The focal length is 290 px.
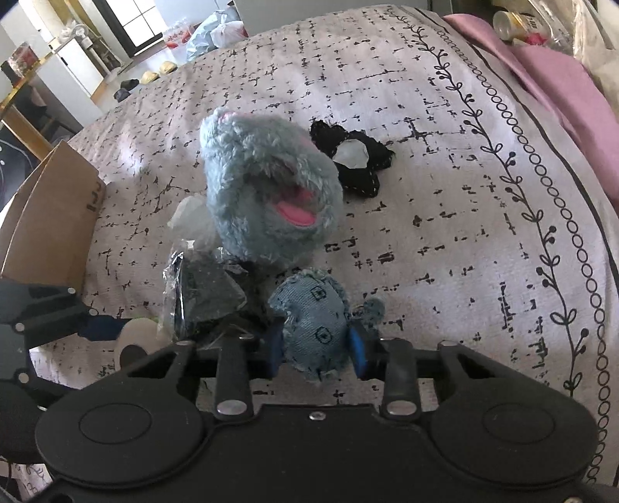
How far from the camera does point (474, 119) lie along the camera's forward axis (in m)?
0.20

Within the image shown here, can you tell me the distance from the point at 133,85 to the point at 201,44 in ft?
2.83

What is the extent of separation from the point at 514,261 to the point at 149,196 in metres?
0.33

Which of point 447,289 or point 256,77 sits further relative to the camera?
point 256,77

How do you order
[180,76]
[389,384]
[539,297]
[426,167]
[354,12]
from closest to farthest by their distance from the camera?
[389,384]
[539,297]
[426,167]
[354,12]
[180,76]

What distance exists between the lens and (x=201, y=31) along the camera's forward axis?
112.8 centimetres

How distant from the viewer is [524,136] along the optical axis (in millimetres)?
182

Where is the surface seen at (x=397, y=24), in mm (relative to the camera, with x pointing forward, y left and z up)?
(290, -111, 319)

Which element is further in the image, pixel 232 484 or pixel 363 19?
pixel 363 19

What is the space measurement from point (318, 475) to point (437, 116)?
10.27 inches

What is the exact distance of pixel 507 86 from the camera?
0.21 metres

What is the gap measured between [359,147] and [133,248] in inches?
8.58

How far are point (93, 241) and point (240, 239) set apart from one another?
9.33 inches

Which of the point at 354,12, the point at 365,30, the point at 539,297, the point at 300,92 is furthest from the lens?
the point at 354,12

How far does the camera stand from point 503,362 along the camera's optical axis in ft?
0.43

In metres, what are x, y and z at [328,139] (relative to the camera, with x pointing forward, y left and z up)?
(0.214, -0.009, 0.092)

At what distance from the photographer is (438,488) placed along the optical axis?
0.109 feet

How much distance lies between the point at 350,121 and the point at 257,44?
269 millimetres

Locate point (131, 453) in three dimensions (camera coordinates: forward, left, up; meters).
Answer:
(0.036, 0.034, -0.037)

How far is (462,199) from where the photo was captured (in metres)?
0.18

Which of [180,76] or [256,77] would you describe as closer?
[256,77]

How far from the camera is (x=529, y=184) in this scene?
0.17 m

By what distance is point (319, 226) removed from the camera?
160 mm
